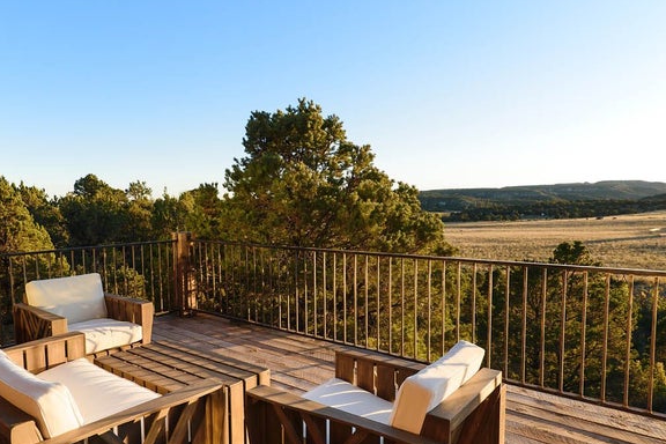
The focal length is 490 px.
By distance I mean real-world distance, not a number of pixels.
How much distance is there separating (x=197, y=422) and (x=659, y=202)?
120 feet

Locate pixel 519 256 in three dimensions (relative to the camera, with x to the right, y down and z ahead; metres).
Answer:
(9.70, 1.91, 27.18)

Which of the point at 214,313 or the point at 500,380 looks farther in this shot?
the point at 214,313

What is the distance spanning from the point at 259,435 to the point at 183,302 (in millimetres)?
4397

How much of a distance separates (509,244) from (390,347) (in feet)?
90.3

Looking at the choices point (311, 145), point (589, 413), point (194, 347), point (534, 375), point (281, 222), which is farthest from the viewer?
point (534, 375)

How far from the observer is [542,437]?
9.73 feet

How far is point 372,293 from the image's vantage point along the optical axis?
47.9 ft

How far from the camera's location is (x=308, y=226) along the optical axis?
1289 cm

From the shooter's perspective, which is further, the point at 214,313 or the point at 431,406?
the point at 214,313

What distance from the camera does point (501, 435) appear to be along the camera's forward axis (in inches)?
82.9

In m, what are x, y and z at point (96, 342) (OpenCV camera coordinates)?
(-1.77, 0.90, 3.38)

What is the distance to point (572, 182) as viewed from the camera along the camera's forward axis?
147 ft

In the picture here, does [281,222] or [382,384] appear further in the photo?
[281,222]

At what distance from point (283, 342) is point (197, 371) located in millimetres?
2176

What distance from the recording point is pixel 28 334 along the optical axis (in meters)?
3.85

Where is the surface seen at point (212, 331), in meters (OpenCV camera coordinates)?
(-1.38, 1.23, 5.27)

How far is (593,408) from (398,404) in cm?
238

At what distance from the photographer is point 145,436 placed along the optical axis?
1772mm

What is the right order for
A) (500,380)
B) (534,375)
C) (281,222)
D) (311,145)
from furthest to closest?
(534,375) > (311,145) > (281,222) > (500,380)

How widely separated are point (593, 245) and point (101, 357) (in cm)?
3019

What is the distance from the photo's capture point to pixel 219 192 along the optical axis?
46.6 ft

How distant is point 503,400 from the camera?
83.1 inches
